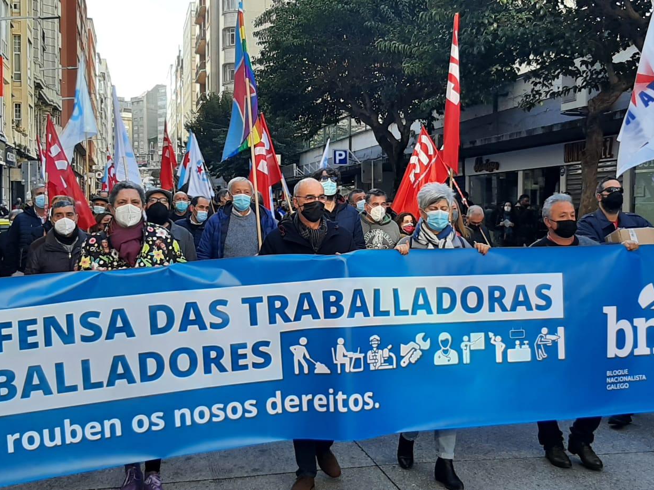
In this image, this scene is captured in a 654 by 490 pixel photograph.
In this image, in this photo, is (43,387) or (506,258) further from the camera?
(506,258)

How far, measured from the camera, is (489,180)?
2436 centimetres

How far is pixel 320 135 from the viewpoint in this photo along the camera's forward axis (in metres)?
42.2

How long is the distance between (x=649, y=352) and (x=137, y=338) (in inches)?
116

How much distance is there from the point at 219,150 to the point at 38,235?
3620 centimetres

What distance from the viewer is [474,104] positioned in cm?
2274

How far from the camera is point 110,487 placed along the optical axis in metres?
4.22

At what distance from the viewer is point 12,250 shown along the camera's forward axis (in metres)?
8.69

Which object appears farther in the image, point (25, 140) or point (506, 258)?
point (25, 140)

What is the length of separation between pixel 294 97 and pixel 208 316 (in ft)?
74.0

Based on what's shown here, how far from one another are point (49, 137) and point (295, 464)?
729 cm

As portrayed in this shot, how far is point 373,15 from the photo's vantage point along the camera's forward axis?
21.3m

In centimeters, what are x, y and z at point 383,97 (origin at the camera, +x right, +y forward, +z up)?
(170, 2296, 448)

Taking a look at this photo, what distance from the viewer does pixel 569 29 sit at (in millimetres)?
13043

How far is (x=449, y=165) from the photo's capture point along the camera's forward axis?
28.7ft

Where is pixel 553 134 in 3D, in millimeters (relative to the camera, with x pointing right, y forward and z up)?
(5285, 17689, 2591)

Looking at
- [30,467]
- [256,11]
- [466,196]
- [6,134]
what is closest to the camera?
[30,467]

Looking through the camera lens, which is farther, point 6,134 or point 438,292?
point 6,134

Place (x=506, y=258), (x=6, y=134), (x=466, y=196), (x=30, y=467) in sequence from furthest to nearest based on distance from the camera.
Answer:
1. (x=6, y=134)
2. (x=466, y=196)
3. (x=506, y=258)
4. (x=30, y=467)

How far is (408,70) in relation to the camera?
58.3ft

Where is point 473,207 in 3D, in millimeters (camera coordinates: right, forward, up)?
(1825, 9444, 470)

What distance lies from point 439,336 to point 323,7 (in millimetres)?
19077

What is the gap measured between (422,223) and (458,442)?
5.04 ft
